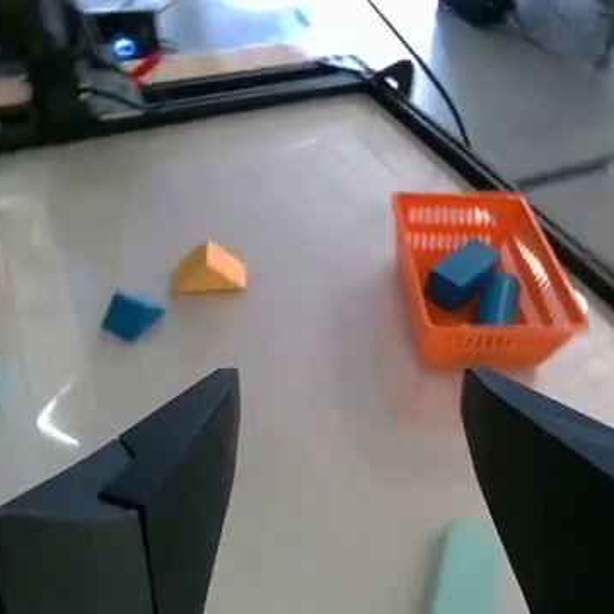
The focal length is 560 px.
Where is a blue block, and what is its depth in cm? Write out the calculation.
Location: (133, 316)
Endpoints: (108, 306), (151, 327)
Size in the image = √((151 - 108)² + (327 - 306)²) = 48 px
True size ≈ 3.5 cm
Depth = focal length × true size / size in the image = 560 × 3.5 / 48 = 40.8 cm
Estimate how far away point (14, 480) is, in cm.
32.3
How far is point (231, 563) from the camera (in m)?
0.298
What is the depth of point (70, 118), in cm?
57.1
